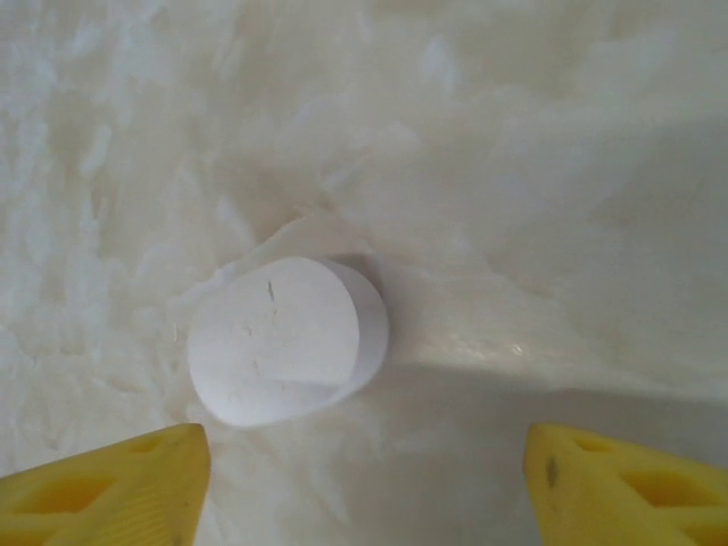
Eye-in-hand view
I want to know how far point x=24, y=80 is from the camera. (in centimetres) about 23.0 centimeters
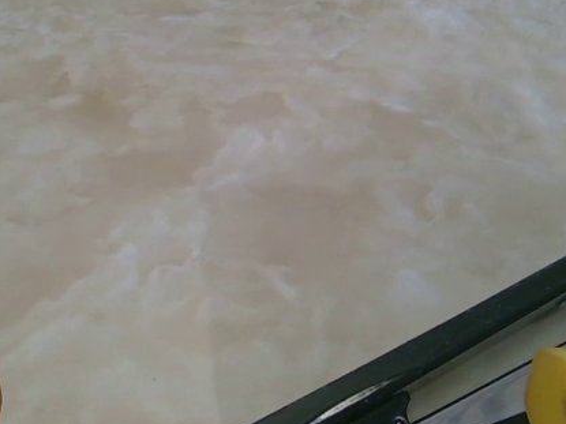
I want to know how far point x=202, y=90 is from the camera. (in centimetres) about 28.6 centimeters
